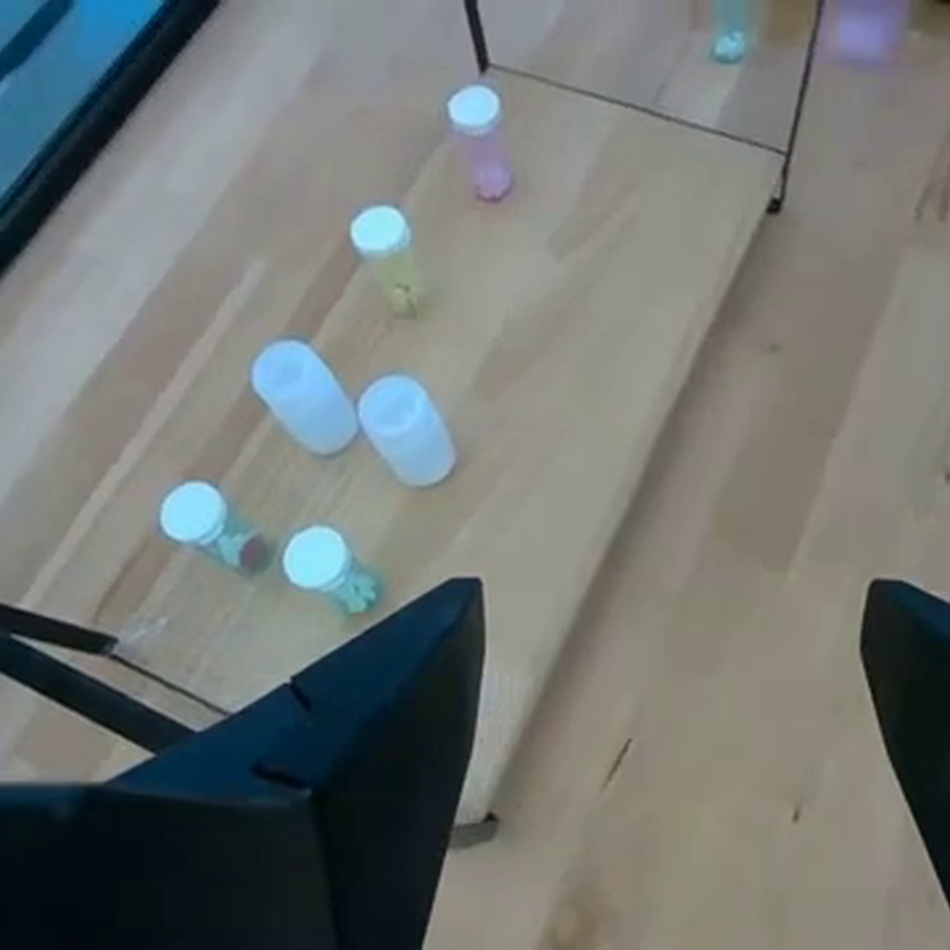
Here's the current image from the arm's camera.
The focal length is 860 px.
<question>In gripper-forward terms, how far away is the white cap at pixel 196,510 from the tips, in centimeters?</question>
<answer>24.2</answer>
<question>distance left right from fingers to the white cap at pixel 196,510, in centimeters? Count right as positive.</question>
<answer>-18.2</answer>
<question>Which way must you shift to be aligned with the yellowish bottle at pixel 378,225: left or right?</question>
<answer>left</answer>
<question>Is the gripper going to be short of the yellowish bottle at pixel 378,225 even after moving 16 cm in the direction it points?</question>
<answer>yep</answer>
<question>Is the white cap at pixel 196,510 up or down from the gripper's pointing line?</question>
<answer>down</answer>
